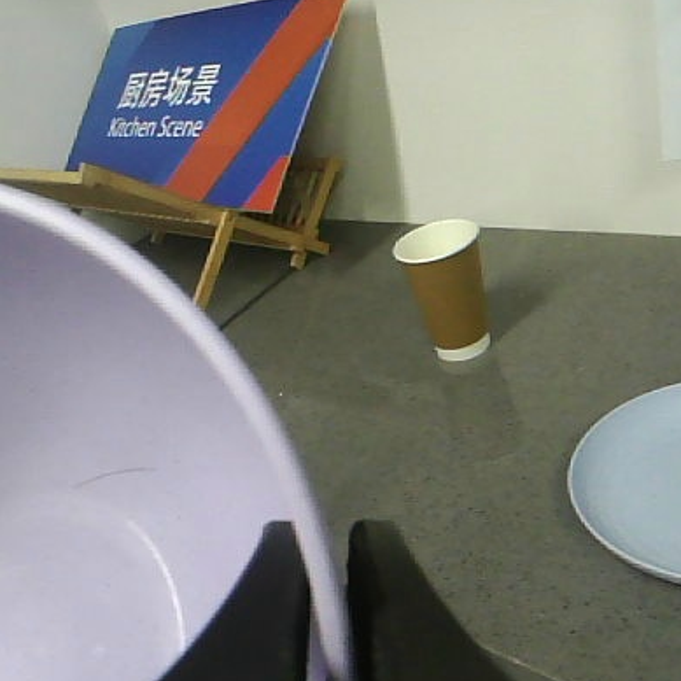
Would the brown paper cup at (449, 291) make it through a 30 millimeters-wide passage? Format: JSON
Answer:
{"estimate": false}
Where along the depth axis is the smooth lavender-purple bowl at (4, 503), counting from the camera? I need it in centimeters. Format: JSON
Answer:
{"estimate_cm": 16.3}
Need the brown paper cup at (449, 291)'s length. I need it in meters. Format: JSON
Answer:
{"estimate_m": 0.151}
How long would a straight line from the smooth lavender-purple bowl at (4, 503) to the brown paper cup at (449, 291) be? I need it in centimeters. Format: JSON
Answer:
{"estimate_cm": 75.6}
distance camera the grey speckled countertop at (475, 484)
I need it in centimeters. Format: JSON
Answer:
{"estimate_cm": 76.2}
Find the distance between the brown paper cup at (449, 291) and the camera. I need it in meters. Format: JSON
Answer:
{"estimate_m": 0.890}
